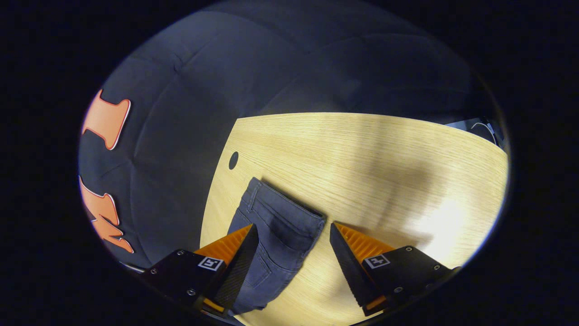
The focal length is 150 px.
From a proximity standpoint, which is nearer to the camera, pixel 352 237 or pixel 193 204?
pixel 352 237

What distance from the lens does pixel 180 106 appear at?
0.902 ft

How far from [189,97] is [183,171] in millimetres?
246

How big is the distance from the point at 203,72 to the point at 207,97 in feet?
0.320

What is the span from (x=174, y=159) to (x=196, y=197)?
0.162 m

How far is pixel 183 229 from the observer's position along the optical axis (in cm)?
36.8

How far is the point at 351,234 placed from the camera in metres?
0.101

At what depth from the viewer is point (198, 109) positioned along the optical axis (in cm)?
32.1

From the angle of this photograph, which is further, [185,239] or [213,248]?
[185,239]

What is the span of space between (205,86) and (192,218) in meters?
0.489

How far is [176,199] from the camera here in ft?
1.106

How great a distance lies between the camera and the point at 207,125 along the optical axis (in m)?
0.362

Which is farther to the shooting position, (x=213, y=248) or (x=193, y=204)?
(x=193, y=204)

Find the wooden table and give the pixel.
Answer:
(384, 154)

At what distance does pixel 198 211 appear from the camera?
41.0cm

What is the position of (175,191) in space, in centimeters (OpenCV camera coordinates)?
(-34.9, 8.4, 33.1)

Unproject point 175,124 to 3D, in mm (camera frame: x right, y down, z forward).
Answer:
(-310, -129, 284)

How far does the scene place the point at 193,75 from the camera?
0.846ft
